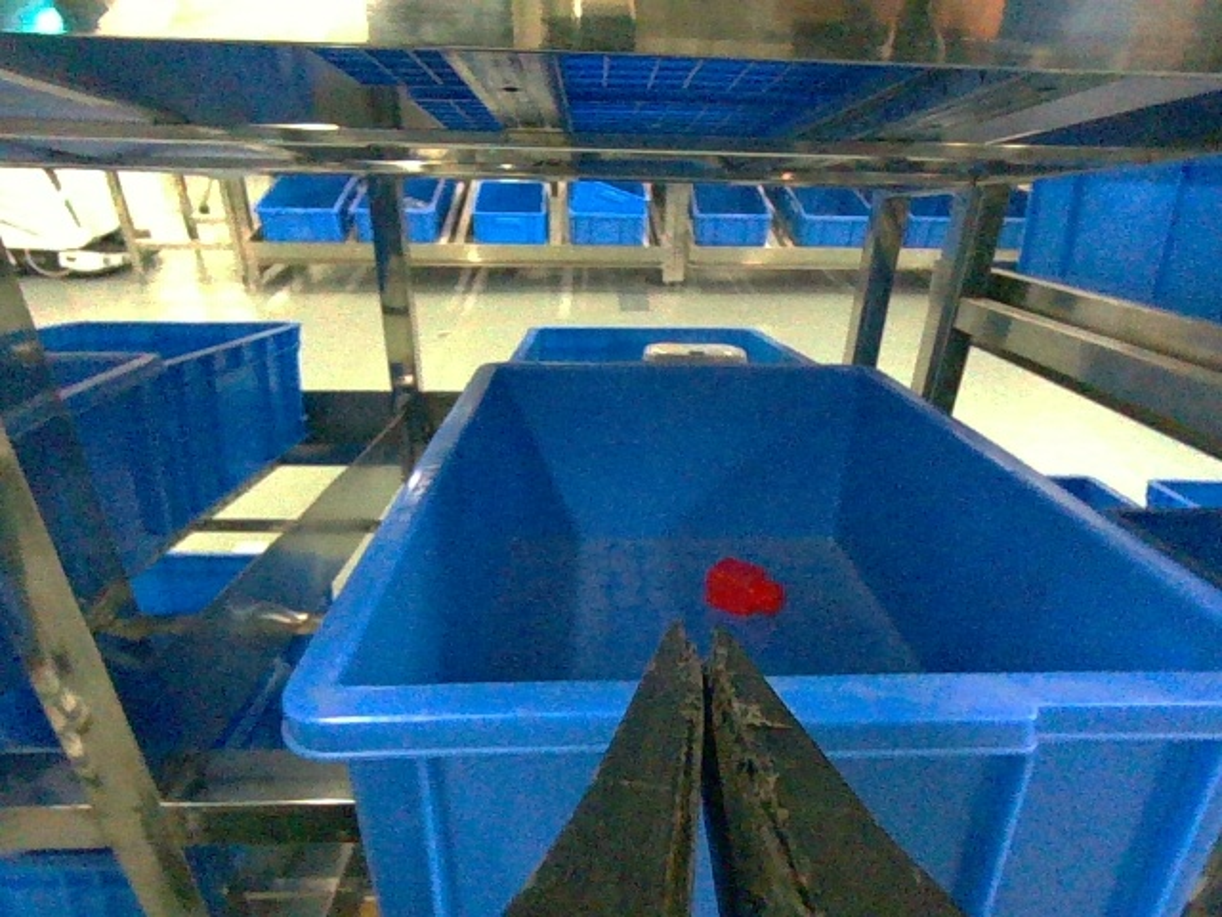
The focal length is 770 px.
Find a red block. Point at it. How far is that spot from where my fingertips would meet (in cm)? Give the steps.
Where the fingertips would meet: pixel (693, 648), depth ≈ 10.1 cm
Red block: pixel (743, 589), depth ≈ 60.8 cm
Ahead = object depth − fingertip depth = 60.8 − 10.1 = 50.7 cm
Right of the fingertips ≈ 8.5 cm
Down from the fingertips ≈ 6.8 cm
Total distance = √(ahead² + right² + down²) = √(50.7² + 8.5² + 6.8²) = 51.9 cm
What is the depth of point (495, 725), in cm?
23.1
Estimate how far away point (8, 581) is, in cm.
33.7
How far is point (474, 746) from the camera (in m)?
0.23
